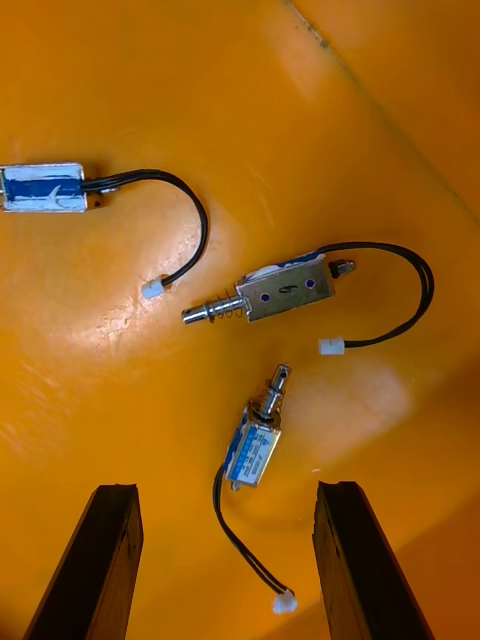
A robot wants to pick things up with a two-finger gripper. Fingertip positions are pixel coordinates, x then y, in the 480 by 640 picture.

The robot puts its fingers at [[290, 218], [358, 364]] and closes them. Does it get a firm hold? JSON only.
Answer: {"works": true}

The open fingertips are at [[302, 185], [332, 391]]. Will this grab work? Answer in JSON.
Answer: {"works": true}

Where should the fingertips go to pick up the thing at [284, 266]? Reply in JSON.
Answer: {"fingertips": [[275, 225], [320, 372]]}

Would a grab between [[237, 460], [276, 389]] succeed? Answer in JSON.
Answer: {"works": false, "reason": "too_narrow"}

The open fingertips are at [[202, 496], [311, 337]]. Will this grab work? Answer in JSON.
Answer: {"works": false, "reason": "blocked"}

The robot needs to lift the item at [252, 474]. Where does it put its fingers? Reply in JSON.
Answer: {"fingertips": [[213, 411], [299, 440]]}

